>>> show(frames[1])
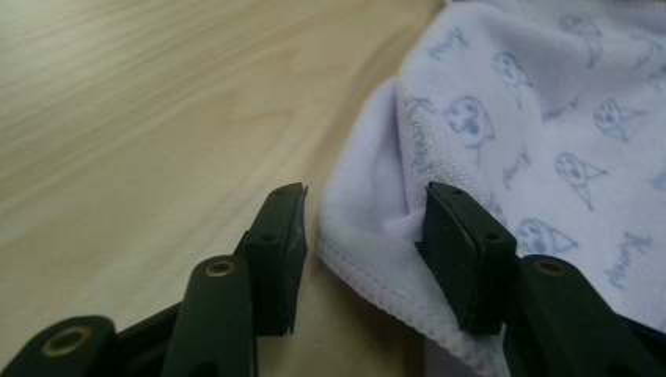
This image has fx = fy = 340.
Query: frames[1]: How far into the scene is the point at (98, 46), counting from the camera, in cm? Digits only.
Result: 13.4
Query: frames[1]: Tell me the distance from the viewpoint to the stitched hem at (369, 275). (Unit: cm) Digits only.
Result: 8.6
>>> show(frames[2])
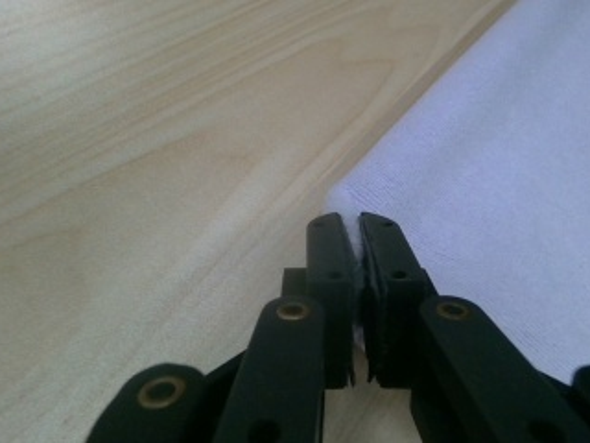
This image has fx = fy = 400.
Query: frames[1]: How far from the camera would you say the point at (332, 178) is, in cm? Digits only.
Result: 10.8
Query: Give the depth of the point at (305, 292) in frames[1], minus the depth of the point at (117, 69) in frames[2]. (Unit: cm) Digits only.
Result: -4.1
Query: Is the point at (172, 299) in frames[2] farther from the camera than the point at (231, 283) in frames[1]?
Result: yes
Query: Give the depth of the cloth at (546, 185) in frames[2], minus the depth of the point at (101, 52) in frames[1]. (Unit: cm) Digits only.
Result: 2.4
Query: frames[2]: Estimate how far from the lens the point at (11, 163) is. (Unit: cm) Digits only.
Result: 11.6
